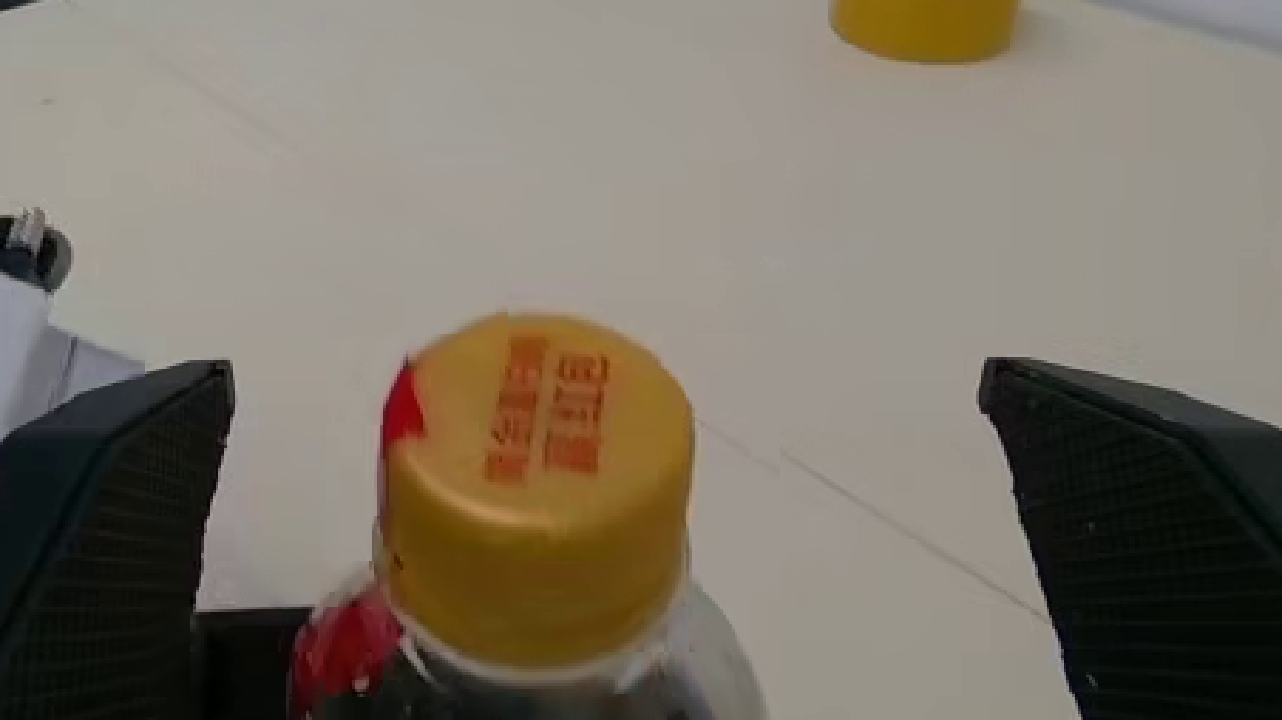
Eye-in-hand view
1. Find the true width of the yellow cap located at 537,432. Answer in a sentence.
Measured across, the yellow cap located at 537,432 comes to 2.5 cm.
